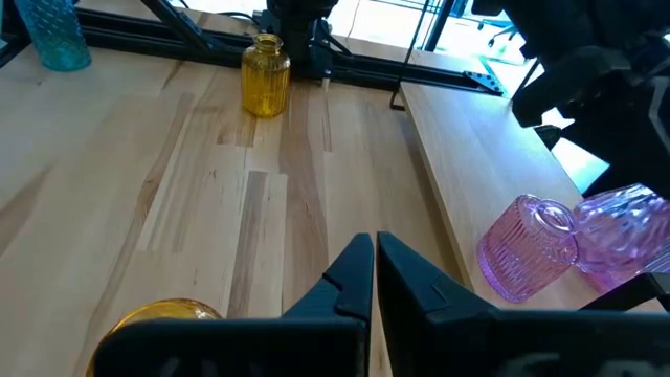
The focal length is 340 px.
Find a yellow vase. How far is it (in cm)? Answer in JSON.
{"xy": [266, 62], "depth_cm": 41.6}
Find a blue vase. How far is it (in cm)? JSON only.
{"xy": [47, 15], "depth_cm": 40.1}
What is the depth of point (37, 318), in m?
0.248
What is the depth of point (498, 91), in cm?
61.2
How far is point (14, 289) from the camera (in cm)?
25.8
